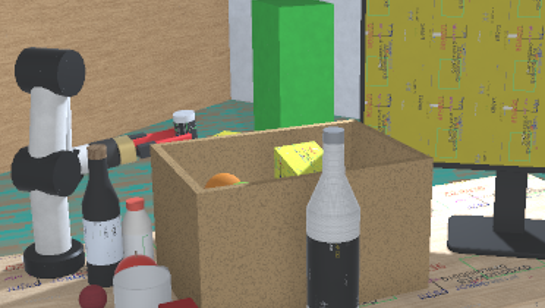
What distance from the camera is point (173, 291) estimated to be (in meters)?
1.33

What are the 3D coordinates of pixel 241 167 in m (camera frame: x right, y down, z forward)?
(-0.054, 0.024, 1.424)

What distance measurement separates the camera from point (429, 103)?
4.830 feet

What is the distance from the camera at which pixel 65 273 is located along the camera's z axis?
1.40 metres

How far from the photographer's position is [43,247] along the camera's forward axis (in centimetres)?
139.6

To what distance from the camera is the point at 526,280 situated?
53.28 inches

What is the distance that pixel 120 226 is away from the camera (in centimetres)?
135.8

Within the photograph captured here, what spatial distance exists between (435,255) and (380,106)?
0.931 ft

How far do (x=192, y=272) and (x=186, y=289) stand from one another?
0.06 metres

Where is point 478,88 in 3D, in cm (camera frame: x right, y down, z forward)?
(36.3, -11.5, 144.6)

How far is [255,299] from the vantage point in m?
1.22

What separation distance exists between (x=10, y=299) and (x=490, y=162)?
84.9 centimetres

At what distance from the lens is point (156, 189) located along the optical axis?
1.36 metres

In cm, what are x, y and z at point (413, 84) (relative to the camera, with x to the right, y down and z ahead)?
(25.3, -12.4, 146.8)

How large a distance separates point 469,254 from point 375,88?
0.34m

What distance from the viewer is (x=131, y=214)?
1367 mm
